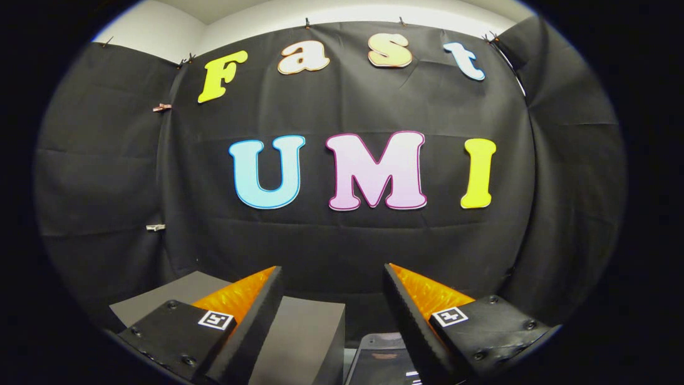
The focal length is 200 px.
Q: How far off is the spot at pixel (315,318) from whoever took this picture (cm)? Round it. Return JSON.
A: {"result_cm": 29}
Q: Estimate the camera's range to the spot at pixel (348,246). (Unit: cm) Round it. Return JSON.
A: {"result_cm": 72}
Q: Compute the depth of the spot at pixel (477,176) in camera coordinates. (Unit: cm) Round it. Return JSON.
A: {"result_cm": 64}
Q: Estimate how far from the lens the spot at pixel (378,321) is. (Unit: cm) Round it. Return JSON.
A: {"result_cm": 72}
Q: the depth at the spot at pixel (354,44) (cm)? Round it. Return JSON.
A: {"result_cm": 63}
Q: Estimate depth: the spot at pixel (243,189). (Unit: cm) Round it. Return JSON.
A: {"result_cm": 74}
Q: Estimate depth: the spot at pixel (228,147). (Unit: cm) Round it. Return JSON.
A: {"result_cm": 72}
